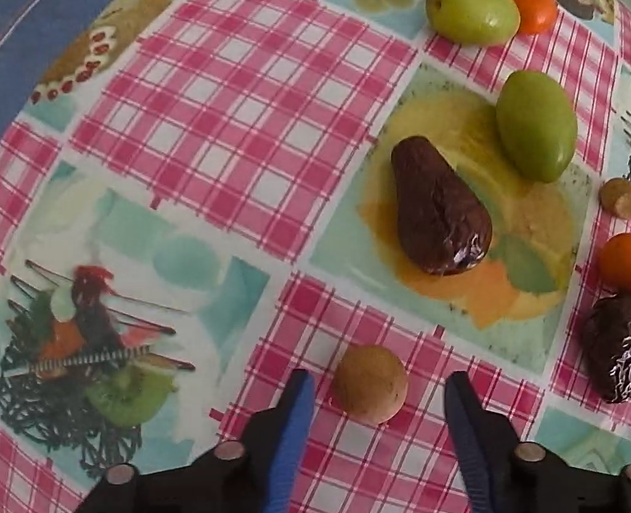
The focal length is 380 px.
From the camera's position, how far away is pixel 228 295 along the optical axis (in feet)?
0.443

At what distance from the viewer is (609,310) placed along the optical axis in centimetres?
12.6

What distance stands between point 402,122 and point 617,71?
0.187m

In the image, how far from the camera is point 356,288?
0.457 ft

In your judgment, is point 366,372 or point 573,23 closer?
point 366,372

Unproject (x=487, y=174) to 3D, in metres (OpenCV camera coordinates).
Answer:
(0.075, -0.038, 0.154)

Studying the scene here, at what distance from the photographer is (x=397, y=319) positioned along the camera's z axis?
139 mm

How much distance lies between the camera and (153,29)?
0.153m

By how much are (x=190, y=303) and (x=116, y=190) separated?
0.057m

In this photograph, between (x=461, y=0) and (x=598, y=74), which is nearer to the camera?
(x=461, y=0)

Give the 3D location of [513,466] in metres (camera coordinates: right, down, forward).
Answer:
(0.040, 0.044, 0.062)

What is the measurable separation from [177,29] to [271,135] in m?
0.082

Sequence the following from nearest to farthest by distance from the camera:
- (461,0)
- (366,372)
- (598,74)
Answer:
(366,372), (461,0), (598,74)

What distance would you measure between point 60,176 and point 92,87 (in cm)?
4.5

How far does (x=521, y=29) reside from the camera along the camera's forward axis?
0.540ft

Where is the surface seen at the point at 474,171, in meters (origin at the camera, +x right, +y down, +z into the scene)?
(0.069, -0.038, 0.153)

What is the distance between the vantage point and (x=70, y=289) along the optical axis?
0.423 ft

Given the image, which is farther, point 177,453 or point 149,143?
point 149,143

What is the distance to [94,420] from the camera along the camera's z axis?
120 millimetres

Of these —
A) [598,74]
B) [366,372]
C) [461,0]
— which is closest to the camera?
[366,372]

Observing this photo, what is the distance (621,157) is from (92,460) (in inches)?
12.29

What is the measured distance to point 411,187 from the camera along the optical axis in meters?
0.127

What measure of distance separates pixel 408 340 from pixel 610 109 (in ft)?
0.660
